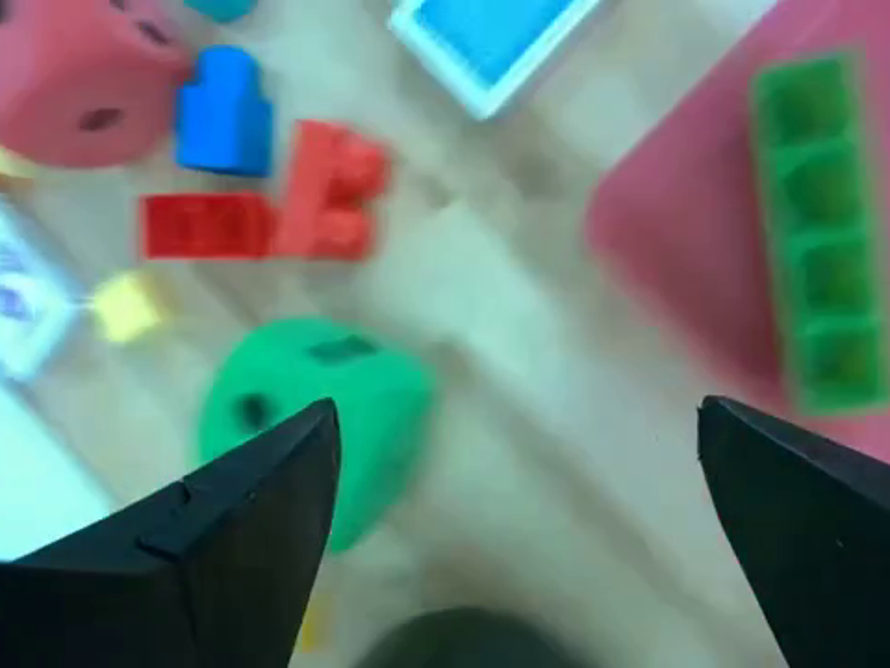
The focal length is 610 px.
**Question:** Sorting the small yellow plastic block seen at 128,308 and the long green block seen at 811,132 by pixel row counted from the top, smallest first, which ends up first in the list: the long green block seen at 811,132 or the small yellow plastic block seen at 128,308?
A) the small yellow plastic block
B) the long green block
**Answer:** B)

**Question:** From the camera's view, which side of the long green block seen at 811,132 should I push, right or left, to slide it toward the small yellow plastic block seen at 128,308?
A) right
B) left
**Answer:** A)

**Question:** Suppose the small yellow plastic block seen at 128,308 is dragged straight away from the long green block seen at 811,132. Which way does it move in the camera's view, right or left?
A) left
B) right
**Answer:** A)

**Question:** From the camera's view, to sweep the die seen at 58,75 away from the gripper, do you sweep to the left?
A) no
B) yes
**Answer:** B)

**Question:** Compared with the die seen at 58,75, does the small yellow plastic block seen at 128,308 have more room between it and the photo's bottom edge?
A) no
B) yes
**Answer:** A)

